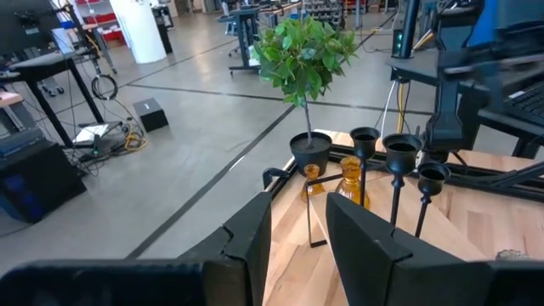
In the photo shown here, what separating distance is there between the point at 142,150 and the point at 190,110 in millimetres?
976

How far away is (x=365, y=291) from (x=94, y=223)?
2.448 meters

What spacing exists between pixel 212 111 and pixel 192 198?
163.1 centimetres

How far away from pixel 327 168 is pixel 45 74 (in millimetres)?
2980

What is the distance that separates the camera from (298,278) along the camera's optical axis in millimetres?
540

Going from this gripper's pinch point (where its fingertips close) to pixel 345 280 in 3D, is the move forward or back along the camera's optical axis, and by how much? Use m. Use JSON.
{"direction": "back", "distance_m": 0.024}

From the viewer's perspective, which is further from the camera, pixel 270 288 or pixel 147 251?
pixel 147 251

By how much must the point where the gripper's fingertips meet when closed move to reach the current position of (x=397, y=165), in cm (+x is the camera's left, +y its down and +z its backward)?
(-9.3, -1.1, -12.1)

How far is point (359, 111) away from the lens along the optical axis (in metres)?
3.056

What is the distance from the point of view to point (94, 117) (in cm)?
348.3

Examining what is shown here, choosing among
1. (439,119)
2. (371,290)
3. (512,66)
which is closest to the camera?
(371,290)

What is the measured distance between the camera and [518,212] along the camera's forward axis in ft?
1.989

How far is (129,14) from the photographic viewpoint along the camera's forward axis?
5.211 meters

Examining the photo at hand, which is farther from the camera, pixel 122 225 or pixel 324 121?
pixel 324 121

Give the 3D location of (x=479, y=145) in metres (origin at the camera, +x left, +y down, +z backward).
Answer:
(-1.547, -0.074, -2.052)

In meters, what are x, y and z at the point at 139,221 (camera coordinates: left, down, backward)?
(0.985, 0.482, -2.003)

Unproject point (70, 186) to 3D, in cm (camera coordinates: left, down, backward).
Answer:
(173.7, 26.3, -231.6)

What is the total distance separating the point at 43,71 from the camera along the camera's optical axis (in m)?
2.535

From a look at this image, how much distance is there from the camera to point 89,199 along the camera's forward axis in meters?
2.307

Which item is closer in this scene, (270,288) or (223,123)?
(270,288)

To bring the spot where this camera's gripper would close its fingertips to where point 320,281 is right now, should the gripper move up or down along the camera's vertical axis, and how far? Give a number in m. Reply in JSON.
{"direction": "down", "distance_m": 0.224}

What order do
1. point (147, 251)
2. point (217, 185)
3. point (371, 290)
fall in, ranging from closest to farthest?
point (371, 290) → point (147, 251) → point (217, 185)

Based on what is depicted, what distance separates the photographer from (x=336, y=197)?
0.329ft

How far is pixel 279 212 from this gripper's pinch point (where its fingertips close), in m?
0.601

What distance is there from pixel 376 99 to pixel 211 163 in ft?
6.833

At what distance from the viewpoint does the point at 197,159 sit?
2.623m

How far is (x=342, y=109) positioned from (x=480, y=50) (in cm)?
281.8
